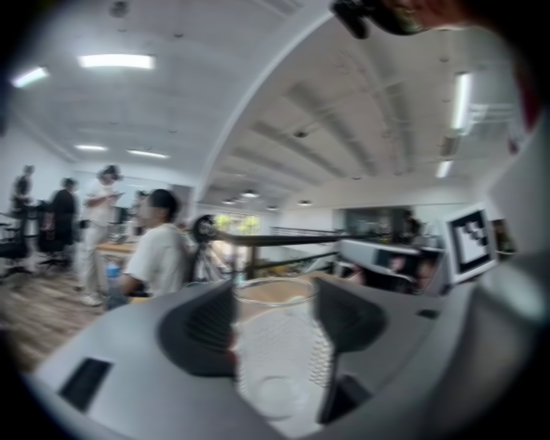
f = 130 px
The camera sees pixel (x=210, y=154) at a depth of 4.36 m.
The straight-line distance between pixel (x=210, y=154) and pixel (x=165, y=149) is 1.78 m.
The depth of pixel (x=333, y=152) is 4.10 m.
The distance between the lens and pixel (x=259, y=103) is 0.91 m.
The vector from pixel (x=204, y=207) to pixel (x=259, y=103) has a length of 6.21 m.
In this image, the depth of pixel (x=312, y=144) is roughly 3.85 m.
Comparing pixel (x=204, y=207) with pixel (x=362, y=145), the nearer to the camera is pixel (x=362, y=145).
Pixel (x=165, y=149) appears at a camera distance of 3.72 m.
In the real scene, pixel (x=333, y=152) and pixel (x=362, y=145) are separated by 1.06 m, point to point.
